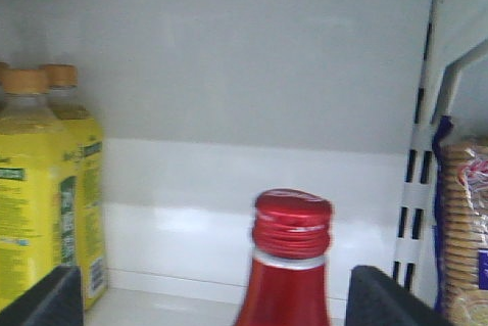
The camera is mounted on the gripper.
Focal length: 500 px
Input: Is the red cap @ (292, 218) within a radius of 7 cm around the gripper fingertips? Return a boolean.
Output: true
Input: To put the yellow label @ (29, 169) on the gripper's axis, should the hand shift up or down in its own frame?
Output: down
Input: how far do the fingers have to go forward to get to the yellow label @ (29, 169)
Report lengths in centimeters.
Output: 22.5
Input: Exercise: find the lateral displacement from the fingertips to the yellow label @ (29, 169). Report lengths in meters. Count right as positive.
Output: -0.124
